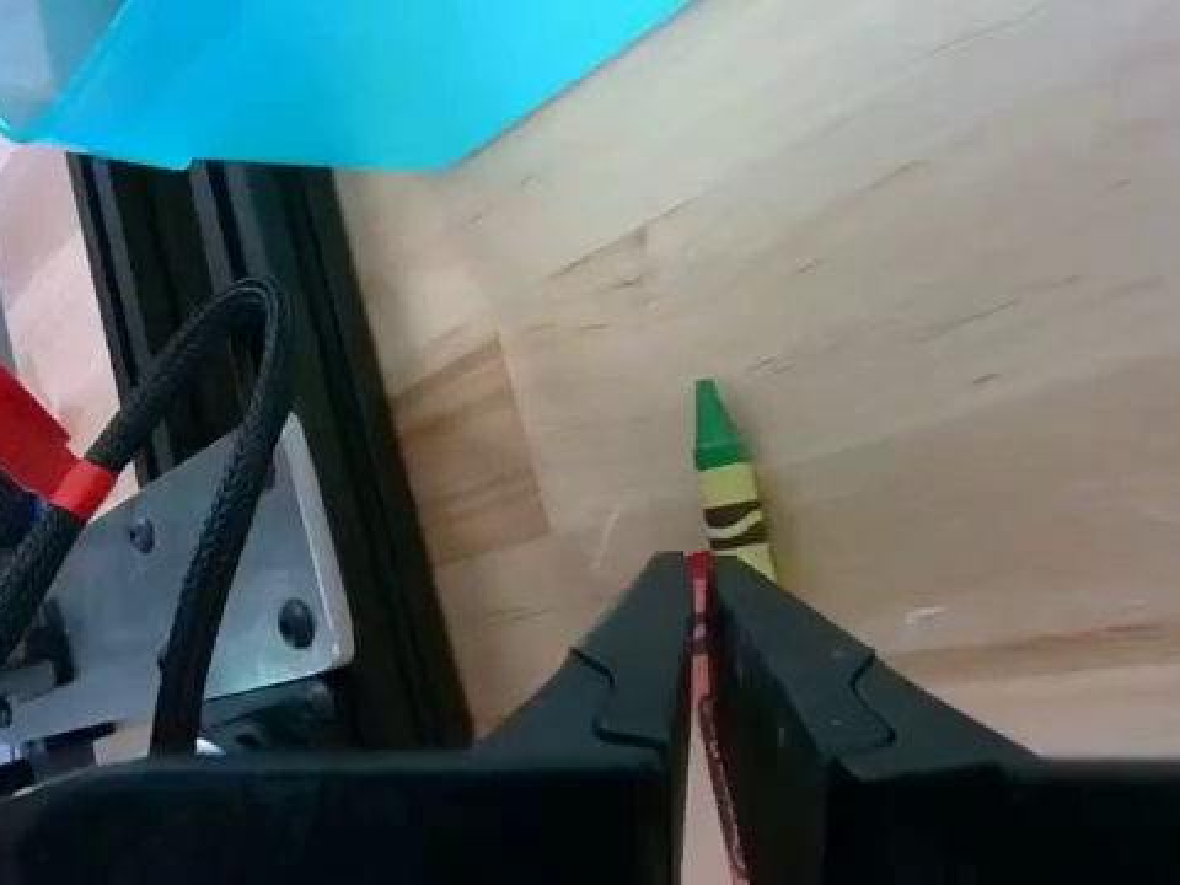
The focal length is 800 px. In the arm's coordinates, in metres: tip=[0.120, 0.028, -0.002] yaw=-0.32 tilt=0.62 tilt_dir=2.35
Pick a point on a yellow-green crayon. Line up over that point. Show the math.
Yellow-green crayon: at (731, 500)
Spot straight below the gripper: (751, 564)
Gap right in the image ~ 0.000 m
Gap up in the image ~ 0.012 m
Image right, in the arm's axes = (cos(yaw), sin(yaw)) = (cos(-0.32), sin(-0.32)) = (0.949, -0.315)
Image up, in the arm's axes = (-sin(yaw), cos(yaw)) = (0.315, 0.949)
Move = gap right * image right + gap up * image up = 0.000 * (0.949, -0.315) + 0.012 * (0.315, 0.949) = (0.004, 0.011) m
New position = tip + move = (0.120, 0.028) + (0.004, 0.011) = (0.124, 0.039) m
Length of the move = sqrt(0.004**2 + 0.011**2) = 0.012 m
Already lined up (within 0.02 m)? 0.012 < 0.02, so yes
